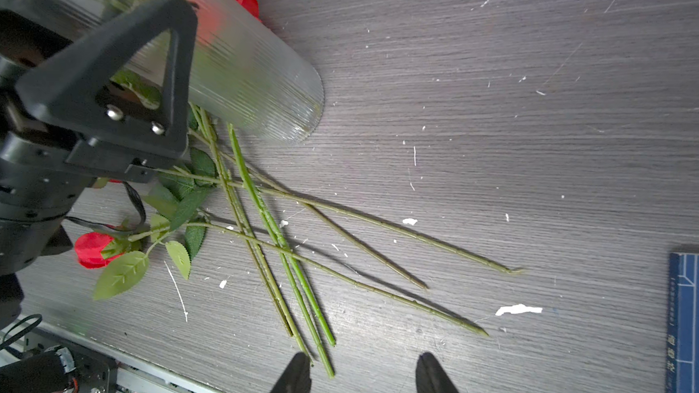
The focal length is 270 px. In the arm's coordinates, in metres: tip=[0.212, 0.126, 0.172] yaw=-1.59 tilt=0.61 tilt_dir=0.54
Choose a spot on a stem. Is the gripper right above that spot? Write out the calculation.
Stem: pixel (410, 303)
Going straight down, the gripper lands at: (426, 276)
Error right in the picture ~ -0.014 m
Error up in the picture ~ -0.021 m
Picture right, in the arm's axes = (cos(yaw), sin(yaw)) = (cos(-1.59), sin(-1.59)) = (-0.019, -1.000)
Picture up, in the arm's axes = (-sin(yaw), cos(yaw)) = (1.000, -0.019)
Move = error right * picture right + error up * picture up = -0.014 * (-0.019, -1.000) + (-0.021) * (1.000, -0.019) = (-0.021, 0.014) m
Target = tip + move = (0.212, 0.126) + (-0.021, 0.014) = (0.191, 0.140) m
Length of the move = sqrt((-0.021)**2 + 0.014**2) = 0.025 m
Lined up (within 0.02 m)? 0.025 >= 0.02, so no
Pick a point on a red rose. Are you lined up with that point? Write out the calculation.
Red rose: pixel (90, 244)
Going straight down, the gripper lands at: (426, 276)
Error right in the picture ~ -0.384 m
Error up in the picture ~ 0.025 m
Picture right, in the arm's axes = (cos(yaw), sin(yaw)) = (cos(-1.59), sin(-1.59)) = (-0.019, -1.000)
Picture up, in the arm's axes = (-sin(yaw), cos(yaw)) = (1.000, -0.019)
Move = error right * picture right + error up * picture up = -0.384 * (-0.019, -1.000) + 0.025 * (1.000, -0.019) = (0.032, 0.384) m
Target = tip + move = (0.212, 0.126) + (0.032, 0.384) = (0.244, 0.510) m
Length of the move = sqrt(0.032**2 + 0.384**2) = 0.385 m
Lined up (within 0.02 m)? 0.385 >= 0.02, so no
